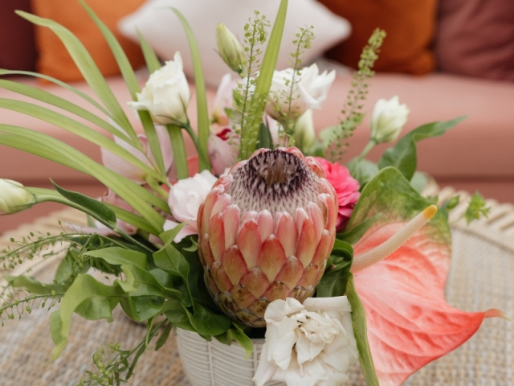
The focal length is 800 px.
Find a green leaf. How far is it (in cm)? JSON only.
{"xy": [199, 93], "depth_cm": 64.5}
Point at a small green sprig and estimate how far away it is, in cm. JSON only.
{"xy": [249, 83], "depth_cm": 57.6}
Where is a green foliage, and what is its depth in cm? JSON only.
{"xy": [355, 97], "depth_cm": 61.9}
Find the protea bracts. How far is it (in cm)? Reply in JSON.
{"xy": [267, 232], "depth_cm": 51.0}
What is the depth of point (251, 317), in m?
0.561
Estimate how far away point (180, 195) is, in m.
0.572
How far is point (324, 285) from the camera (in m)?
0.585
